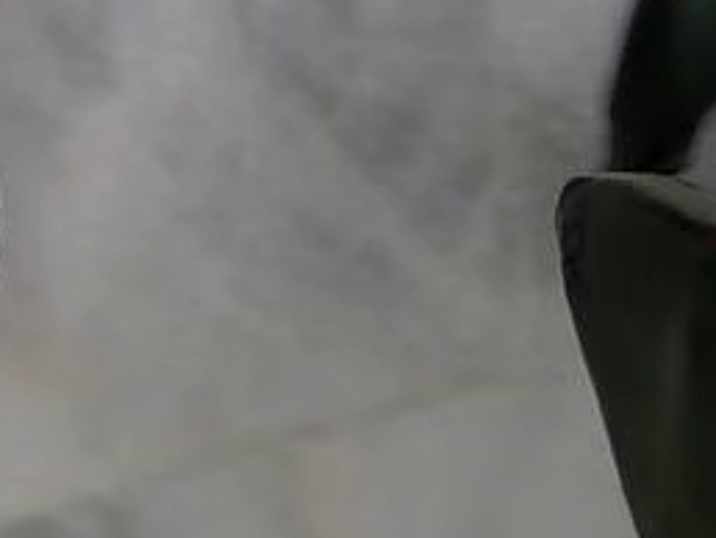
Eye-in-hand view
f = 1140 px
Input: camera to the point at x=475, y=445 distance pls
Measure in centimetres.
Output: Along the camera's viewing axis, the point at x=475, y=445 is 70 cm out.
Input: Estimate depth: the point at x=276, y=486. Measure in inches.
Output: The depth of the point at x=276, y=486 is 28 in.
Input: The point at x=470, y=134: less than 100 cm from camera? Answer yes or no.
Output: Yes
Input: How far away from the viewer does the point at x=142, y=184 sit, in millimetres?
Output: The estimated depth of the point at x=142, y=184 from the camera is 641 mm.
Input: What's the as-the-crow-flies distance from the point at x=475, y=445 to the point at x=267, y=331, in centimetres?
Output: The segment joining the point at x=475, y=445 and the point at x=267, y=331 has a length of 14 cm.
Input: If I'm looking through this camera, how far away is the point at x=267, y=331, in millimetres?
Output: From the viewpoint of this photo, the point at x=267, y=331 is 672 mm away.
